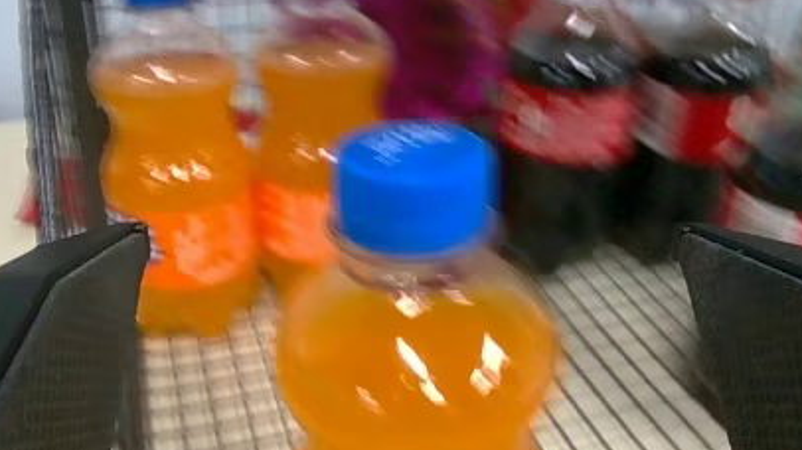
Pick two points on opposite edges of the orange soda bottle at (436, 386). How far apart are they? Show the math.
True size ≈ 5.1 cm
Endpoints: (281, 386), (548, 386)
Apparent size = 548 − 281 = 267 px
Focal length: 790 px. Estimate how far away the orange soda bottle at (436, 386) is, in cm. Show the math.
Depth = focal length × true size ÷ apparent size = 790 × 5.1 ÷ 267 = 15.1 cm
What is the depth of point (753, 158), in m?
0.267
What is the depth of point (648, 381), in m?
0.324
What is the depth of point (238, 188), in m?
0.328
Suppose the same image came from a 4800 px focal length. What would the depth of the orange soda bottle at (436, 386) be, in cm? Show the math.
Depth = focal length × true size ÷ apparent size = 4800 × 5.1 ÷ 267 = 91.7 cm
